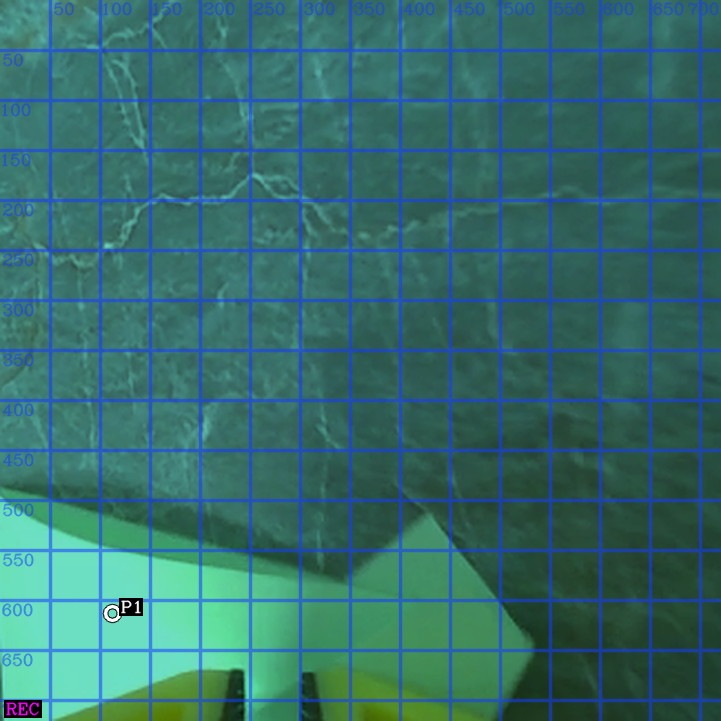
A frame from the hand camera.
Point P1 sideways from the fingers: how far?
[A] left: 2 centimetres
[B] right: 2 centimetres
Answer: [A]
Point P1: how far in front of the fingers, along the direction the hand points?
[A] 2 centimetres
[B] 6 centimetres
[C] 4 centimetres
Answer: [A]
